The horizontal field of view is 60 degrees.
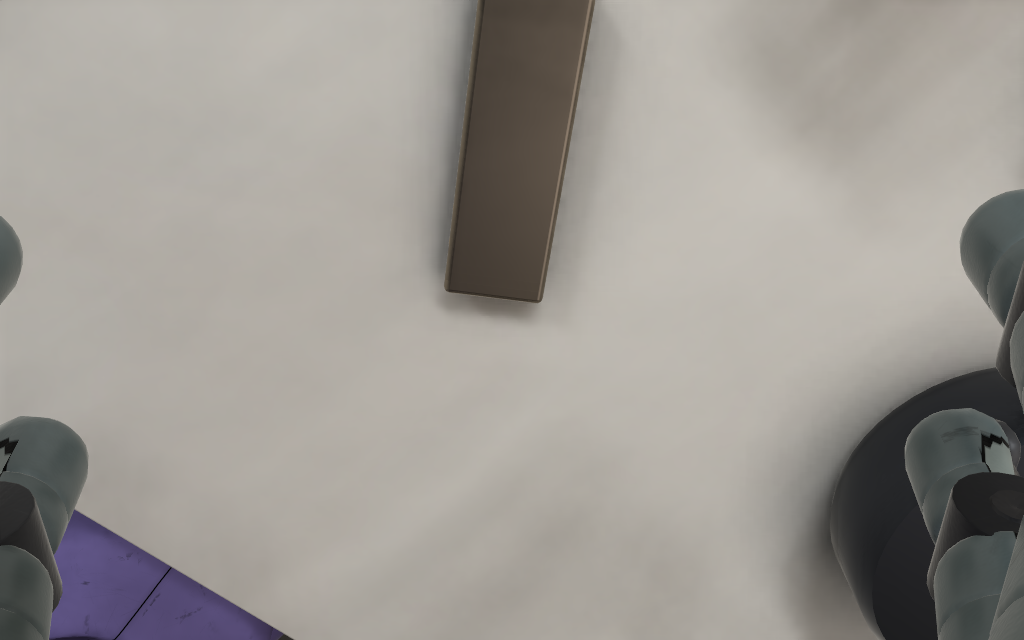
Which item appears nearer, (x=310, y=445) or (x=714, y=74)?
(x=714, y=74)

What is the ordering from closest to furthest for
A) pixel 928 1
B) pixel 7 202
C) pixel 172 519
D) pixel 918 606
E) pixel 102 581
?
pixel 928 1, pixel 7 202, pixel 918 606, pixel 172 519, pixel 102 581

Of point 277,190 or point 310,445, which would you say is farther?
point 310,445

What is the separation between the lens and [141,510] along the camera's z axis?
32.0 centimetres

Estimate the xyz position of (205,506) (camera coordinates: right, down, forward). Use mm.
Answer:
(-109, 66, 319)

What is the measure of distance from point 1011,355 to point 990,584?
2.9 centimetres

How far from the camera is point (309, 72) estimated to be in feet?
0.813

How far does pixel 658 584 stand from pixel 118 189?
0.762 feet

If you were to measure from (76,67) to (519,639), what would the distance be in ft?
0.830

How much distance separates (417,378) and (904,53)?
17.4 centimetres

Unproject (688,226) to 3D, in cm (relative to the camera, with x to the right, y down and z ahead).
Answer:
(5.3, -2.8, 27.0)

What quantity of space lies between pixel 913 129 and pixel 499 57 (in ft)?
0.397

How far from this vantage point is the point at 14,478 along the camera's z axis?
0.127 metres

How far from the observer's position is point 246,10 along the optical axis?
24.0 centimetres

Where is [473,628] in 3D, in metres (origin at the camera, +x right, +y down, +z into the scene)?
(-0.015, 0.120, 0.348)

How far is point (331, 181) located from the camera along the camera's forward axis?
0.263m

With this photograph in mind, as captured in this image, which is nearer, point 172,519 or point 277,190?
point 277,190

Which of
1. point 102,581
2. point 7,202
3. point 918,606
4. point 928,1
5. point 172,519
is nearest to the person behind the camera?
point 928,1

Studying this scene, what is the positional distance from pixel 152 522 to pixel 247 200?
0.133m

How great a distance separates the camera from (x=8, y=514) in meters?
0.119

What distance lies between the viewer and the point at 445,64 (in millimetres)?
247

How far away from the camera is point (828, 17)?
0.242 meters

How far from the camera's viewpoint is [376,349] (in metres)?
0.289
